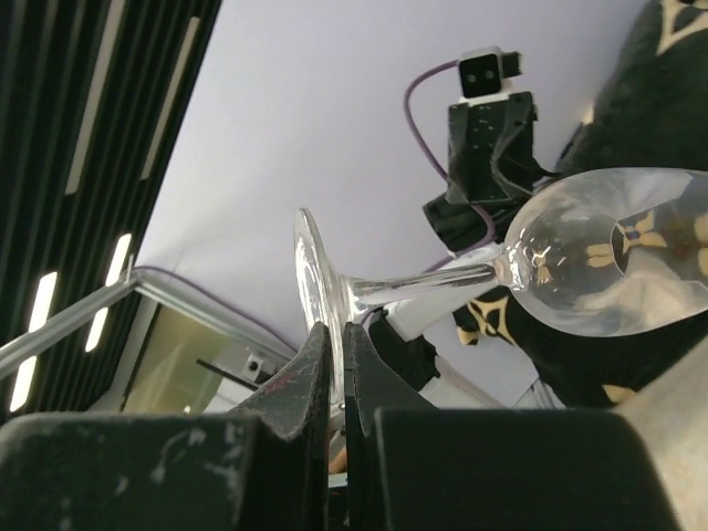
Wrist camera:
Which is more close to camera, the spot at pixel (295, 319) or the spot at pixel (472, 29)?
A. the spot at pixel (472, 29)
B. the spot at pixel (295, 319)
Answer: A.
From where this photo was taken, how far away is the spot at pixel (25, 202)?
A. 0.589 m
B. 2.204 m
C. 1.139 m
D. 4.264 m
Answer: B.
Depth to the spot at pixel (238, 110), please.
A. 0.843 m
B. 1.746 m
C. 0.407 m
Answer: A.
